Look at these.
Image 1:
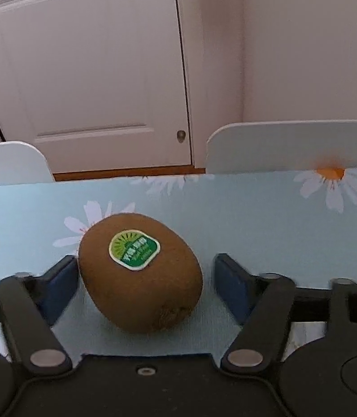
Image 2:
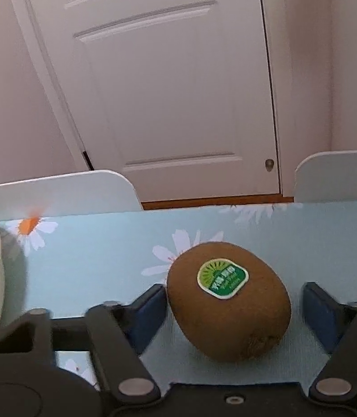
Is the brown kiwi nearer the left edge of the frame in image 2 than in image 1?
no
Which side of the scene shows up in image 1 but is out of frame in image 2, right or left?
right
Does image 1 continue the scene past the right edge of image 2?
yes
